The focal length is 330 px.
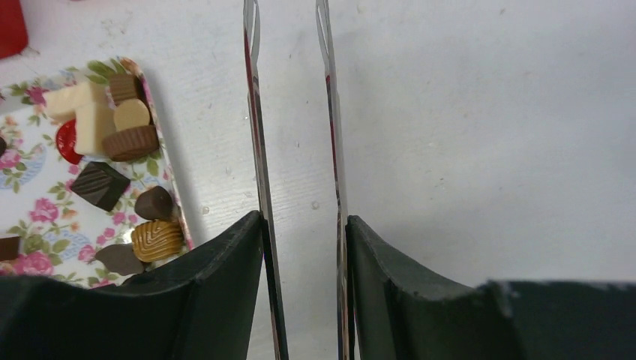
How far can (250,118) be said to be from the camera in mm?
239

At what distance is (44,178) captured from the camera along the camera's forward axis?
0.230m

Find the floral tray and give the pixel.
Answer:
[45,214]

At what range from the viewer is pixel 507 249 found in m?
0.228

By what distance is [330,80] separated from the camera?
24.3 centimetres

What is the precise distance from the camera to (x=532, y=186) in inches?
9.19

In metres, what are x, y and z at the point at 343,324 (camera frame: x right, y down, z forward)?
(0.018, 0.096, 0.221)

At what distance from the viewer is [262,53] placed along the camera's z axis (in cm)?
24.6

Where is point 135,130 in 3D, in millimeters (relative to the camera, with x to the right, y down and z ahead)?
(-120, -36, 214)

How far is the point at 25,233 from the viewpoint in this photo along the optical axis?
0.225 meters

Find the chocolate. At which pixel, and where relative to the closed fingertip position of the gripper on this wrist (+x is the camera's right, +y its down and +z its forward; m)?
[100,186], offset (-0.139, -0.015, 0.065)

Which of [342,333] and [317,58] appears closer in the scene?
[342,333]

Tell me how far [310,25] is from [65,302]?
25.2cm

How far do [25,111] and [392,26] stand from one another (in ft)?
0.926

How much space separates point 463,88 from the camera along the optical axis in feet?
0.795

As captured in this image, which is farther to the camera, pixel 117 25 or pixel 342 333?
pixel 117 25

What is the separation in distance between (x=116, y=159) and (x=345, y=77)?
0.562ft

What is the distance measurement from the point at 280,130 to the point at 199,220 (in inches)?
3.43
